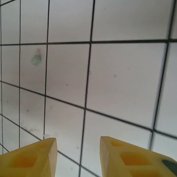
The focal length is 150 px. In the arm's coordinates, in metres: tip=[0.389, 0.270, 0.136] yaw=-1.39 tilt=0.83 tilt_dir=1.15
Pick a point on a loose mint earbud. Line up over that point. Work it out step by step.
Loose mint earbud: pixel (36, 59)
Where the gripper would land: (144, 114)
Offset right in the image ≈ -0.199 m
Offset up in the image ≈ 0.085 m
Image right, in the arm's axes = (cos(yaw), sin(yaw)) = (cos(-1.39), sin(-1.39)) = (0.180, -0.984)
Image up, in the arm's axes = (-sin(yaw), cos(yaw)) = (0.984, 0.180)
Move = offset right × image right + offset up × image up = -0.199 × (0.180, -0.984) + 0.085 × (0.984, 0.180) = (0.048, 0.211) m
Goal = tip + move = (0.389, 0.270) + (0.048, 0.211) = (0.437, 0.481) m
Distance to move = √(0.048² + 0.211²) = 0.216 m
Lined up to begin with (within 0.02 m)? 0.216 ≥ 0.02, so no
